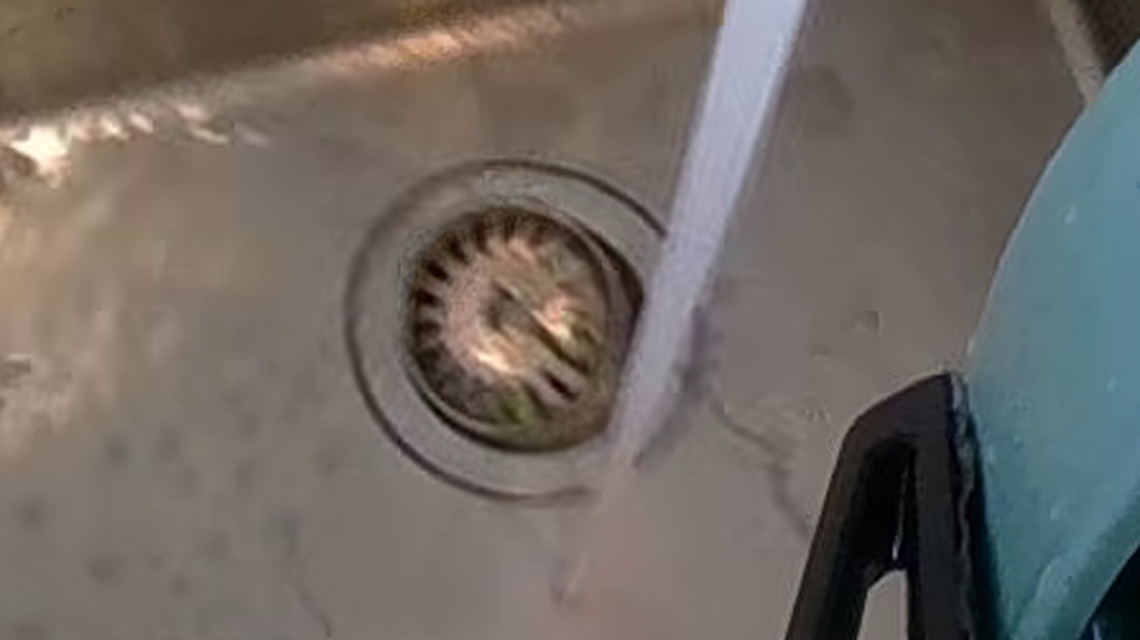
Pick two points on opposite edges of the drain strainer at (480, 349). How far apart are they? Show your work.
Actual span ≈ 11.1 cm
Edge pixels: (447, 479), (530, 163)
Span in the image = sqrt((530 - 447)^2 + (479 - 163)^2) = 327 px
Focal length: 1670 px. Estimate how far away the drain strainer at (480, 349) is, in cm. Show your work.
Distance = focal length * actual span / span in the image = 1670 * 11.1 / 327 = 56.7 cm
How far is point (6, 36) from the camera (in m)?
0.468
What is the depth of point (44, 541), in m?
0.499
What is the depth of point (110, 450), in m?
0.509
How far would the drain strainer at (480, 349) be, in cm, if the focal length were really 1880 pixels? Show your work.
Distance = focal length * actual span / span in the image = 1880 * 11.1 / 327 = 63.8 cm
